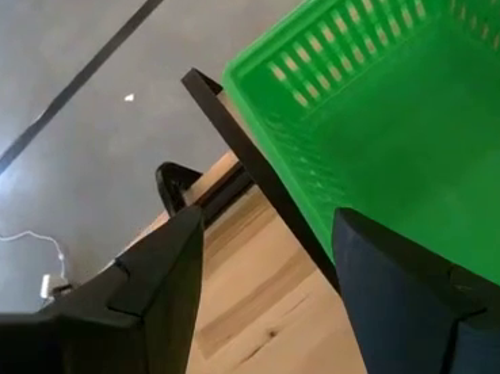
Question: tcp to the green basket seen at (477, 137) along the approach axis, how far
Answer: That'd be 8.7 centimetres.

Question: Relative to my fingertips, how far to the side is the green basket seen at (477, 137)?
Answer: For the green basket seen at (477, 137): 9.6 centimetres to the right.

